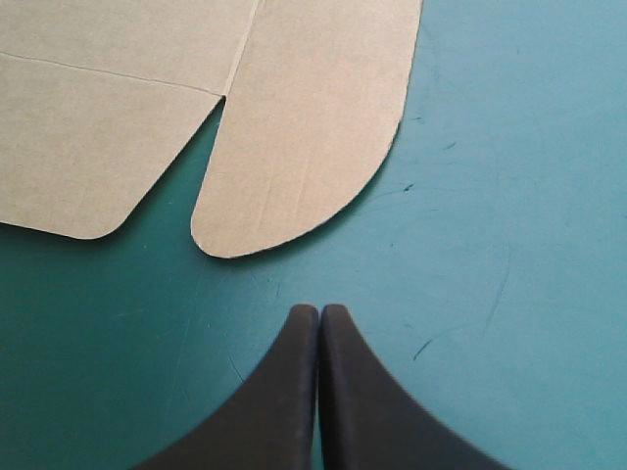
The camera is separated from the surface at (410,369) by 195 mm.
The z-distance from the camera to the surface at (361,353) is 93 mm.
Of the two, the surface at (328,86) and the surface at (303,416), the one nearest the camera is the surface at (303,416).
